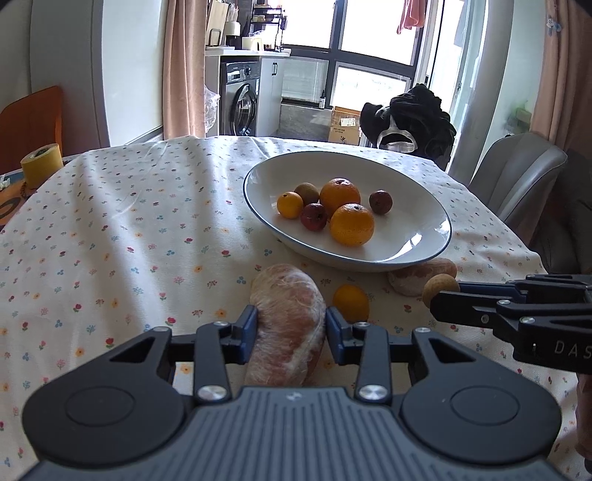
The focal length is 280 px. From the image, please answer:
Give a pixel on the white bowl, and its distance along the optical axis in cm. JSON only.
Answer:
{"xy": [414, 236], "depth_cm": 25.8}

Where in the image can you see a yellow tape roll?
[40,164]

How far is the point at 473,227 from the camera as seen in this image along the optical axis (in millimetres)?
309

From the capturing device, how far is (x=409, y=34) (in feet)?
6.023

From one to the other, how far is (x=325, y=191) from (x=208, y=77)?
4.741ft

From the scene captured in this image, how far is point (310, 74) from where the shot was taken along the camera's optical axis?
240.1cm

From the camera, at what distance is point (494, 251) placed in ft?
0.895

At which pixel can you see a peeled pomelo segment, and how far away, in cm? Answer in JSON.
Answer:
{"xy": [286, 319], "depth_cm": 12.8}

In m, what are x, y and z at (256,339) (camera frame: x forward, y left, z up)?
(0.124, 0.017, -0.044)

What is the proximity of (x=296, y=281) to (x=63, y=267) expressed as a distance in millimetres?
214

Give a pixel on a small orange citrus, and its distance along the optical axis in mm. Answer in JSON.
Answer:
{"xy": [350, 302], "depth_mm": 180}

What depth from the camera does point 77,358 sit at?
0.429ft

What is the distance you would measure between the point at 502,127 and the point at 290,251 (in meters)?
1.335

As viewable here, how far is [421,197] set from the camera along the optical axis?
11.26 inches

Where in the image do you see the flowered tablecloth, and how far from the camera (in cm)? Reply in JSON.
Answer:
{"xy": [130, 229], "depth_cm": 23.2}

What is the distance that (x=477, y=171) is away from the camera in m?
1.032

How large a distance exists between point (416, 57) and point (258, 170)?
2.667 m

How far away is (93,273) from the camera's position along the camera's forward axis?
186 millimetres

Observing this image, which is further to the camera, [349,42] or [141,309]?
[349,42]

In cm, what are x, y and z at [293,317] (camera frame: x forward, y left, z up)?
(12.8, 0.0, -3.4)

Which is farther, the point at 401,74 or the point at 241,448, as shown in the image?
the point at 401,74
